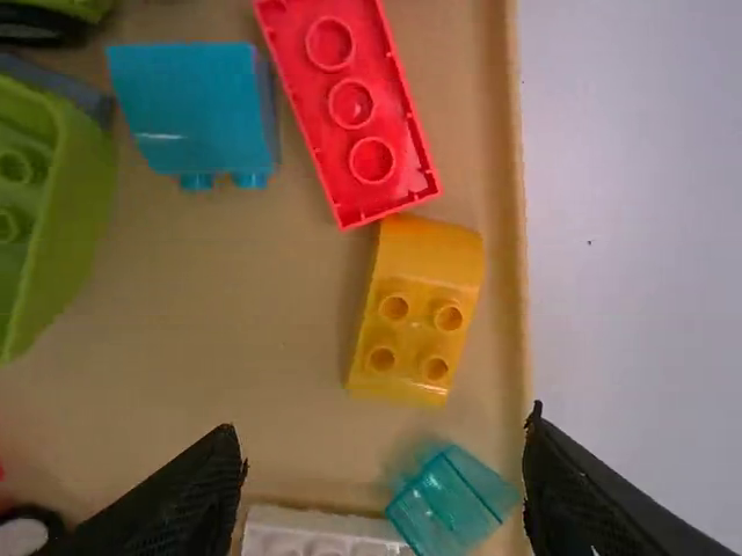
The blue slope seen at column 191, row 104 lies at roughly 10.5 cm from the camera.
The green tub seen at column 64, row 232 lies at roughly 10.8 cm from the camera.
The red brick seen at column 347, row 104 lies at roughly 12.2 cm from the camera.
